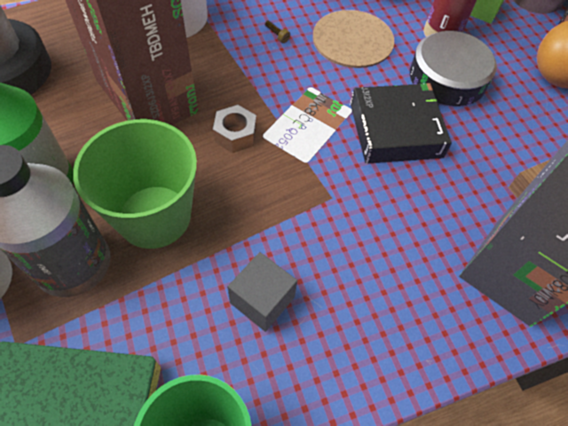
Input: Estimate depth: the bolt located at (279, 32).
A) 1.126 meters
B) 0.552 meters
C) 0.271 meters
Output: B
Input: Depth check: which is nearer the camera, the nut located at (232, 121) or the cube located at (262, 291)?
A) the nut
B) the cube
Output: B
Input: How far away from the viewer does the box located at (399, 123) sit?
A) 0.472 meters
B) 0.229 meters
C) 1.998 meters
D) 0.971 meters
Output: A
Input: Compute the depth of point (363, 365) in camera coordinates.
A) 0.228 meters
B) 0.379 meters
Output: B
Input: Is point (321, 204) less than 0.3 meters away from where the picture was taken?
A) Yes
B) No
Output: B
